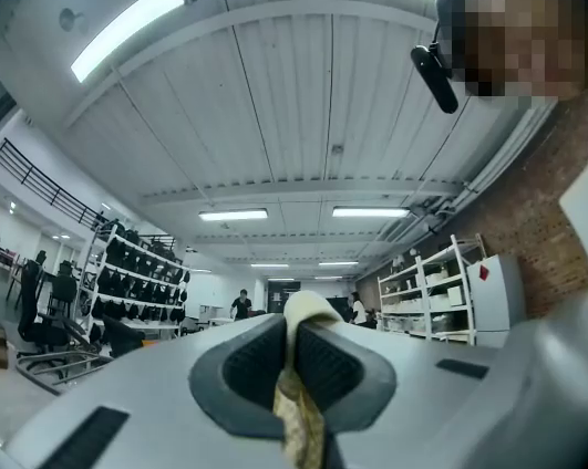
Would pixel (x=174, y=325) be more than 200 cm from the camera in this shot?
Yes
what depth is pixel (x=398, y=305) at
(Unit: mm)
Approx. 3450 mm
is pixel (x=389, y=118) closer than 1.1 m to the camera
No
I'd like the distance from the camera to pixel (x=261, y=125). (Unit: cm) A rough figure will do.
Approx. 157 cm
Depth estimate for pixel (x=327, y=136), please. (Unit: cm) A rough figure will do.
Approx. 170 cm
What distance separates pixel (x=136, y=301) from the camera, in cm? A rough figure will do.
Approx. 194 cm
